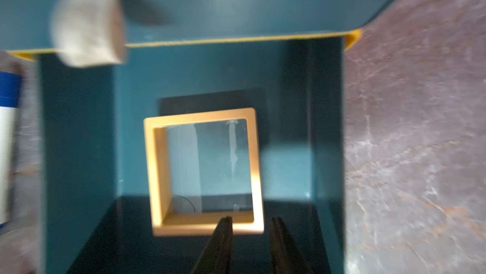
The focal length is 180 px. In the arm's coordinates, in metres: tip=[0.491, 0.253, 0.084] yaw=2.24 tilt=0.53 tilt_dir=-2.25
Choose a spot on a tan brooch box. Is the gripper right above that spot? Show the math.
Tan brooch box: at (203, 171)
Spot straight below the gripper: (256, 200)
Error right in the picture ≈ -0.050 m
Error up in the picture ≈ 0.015 m
Picture right, in the arm's axes = (cos(yaw), sin(yaw)) = (cos(2.24), sin(2.24)) = (-0.620, 0.784)
Picture up, in the arm's axes = (-sin(yaw), cos(yaw)) = (-0.784, -0.620)
Move = error right × picture right + error up × picture up = -0.050 × (-0.620, 0.784) + 0.015 × (-0.784, -0.620) = (0.019, -0.049) m
New position = tip + move = (0.491, 0.253) + (0.019, -0.049) = (0.510, 0.204) m
Distance to move = √(0.019² + (-0.049)²) = 0.053 m
Lined up (within 0.02 m)? 0.053 ≥ 0.02, so no
